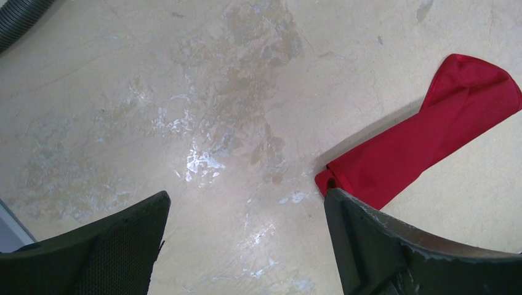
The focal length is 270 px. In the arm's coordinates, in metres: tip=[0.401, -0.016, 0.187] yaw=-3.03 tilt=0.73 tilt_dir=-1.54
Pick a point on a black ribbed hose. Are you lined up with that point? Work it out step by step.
Black ribbed hose: pixel (28, 15)
Going straight down, the gripper lands at: (247, 156)
Error right in the picture: about -0.220 m
Error up in the picture: about 0.146 m
Picture right, in the arm's axes = (cos(yaw), sin(yaw)) = (cos(-3.03), sin(-3.03)) = (-0.994, -0.111)
Picture up, in the arm's axes = (-sin(yaw), cos(yaw)) = (0.111, -0.994)
Move = error right * picture right + error up * picture up = -0.220 * (-0.994, -0.111) + 0.146 * (0.111, -0.994) = (0.235, -0.121) m
Target = tip + move = (0.401, -0.016) + (0.235, -0.121) = (0.636, -0.137) m
Length of the move = sqrt(0.235^2 + (-0.121)^2) = 0.264 m
Lined up (within 0.02 m)? 0.264 >= 0.02, so no
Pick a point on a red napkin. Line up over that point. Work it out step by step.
Red napkin: pixel (473, 96)
Going straight down, the gripper lands at: (247, 156)
Error right in the picture: about 0.269 m
Error up in the picture: about 0.074 m
Picture right, in the arm's axes = (cos(yaw), sin(yaw)) = (cos(-3.03), sin(-3.03)) = (-0.994, -0.111)
Picture up, in the arm's axes = (-sin(yaw), cos(yaw)) = (0.111, -0.994)
Move = error right * picture right + error up * picture up = 0.269 * (-0.994, -0.111) + 0.074 * (0.111, -0.994) = (-0.259, -0.103) m
Target = tip + move = (0.401, -0.016) + (-0.259, -0.103) = (0.142, -0.119) m
Length of the move = sqrt((-0.259)^2 + (-0.103)^2) = 0.279 m
Lined up before moving (within 0.02 m)? 0.279 >= 0.02, so no
